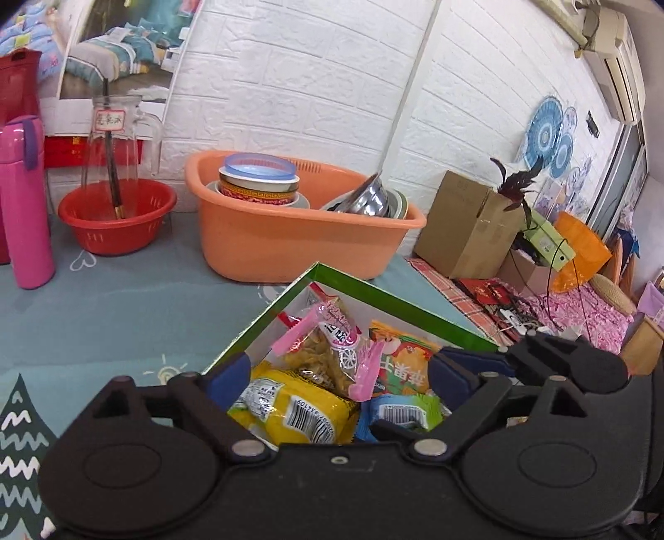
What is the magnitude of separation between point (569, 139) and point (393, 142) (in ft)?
3.011

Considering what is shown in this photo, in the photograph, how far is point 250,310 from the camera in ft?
1.068

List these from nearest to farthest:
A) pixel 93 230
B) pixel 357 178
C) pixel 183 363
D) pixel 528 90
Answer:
pixel 183 363 → pixel 93 230 → pixel 357 178 → pixel 528 90

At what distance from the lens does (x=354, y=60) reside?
0.442 meters

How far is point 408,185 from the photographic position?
0.674 metres

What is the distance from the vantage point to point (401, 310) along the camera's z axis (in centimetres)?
31.0

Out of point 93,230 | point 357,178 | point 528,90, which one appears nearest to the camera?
point 93,230

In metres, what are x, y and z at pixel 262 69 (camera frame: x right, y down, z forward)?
(-0.122, -0.341, 0.392)

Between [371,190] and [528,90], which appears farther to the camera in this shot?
[528,90]

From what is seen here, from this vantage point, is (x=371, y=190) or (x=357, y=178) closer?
(x=371, y=190)

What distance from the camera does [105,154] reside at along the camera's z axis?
301mm

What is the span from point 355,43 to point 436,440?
58.4cm

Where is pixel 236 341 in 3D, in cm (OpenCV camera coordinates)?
(-7.0, 3.8, 19.8)

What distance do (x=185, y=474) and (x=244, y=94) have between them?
50.9 cm

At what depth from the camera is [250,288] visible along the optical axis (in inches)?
14.11

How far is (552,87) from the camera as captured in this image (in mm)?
674

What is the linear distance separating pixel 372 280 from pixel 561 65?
1.031m

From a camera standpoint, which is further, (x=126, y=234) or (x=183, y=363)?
(x=126, y=234)

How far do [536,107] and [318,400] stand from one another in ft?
3.353

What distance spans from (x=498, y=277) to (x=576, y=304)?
515 millimetres

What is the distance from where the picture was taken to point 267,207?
0.282 m

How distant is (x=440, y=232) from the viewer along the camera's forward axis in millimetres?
725

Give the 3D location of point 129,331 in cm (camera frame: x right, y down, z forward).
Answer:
(-20.1, 4.5, 24.3)
